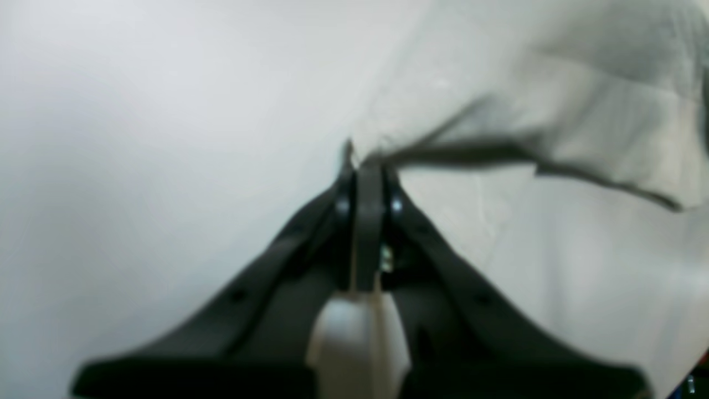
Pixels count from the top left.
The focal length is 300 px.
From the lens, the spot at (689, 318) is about 8 inches away.
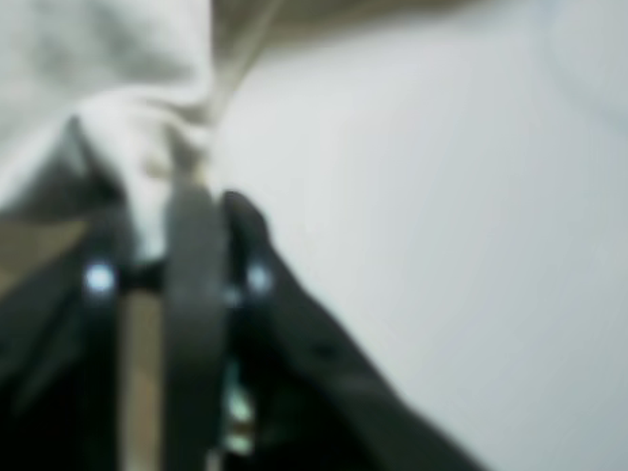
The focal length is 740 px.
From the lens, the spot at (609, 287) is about 9 inches away.
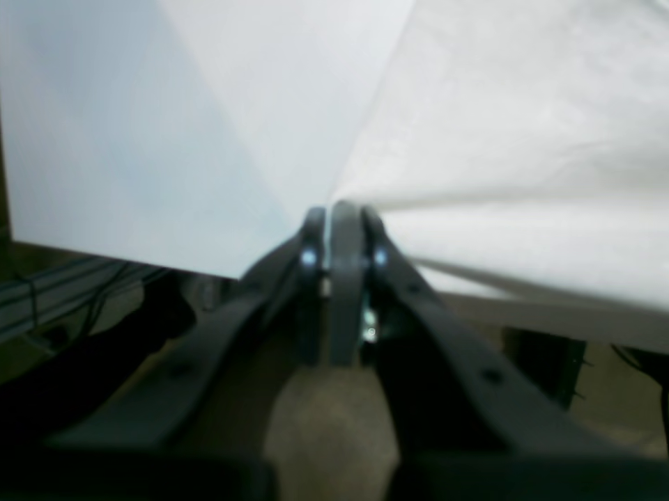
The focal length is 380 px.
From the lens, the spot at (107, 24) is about 7 inches away.
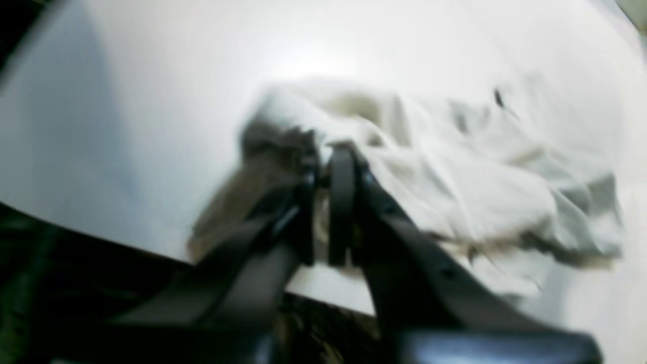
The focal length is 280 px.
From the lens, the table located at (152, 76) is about 10 inches away.
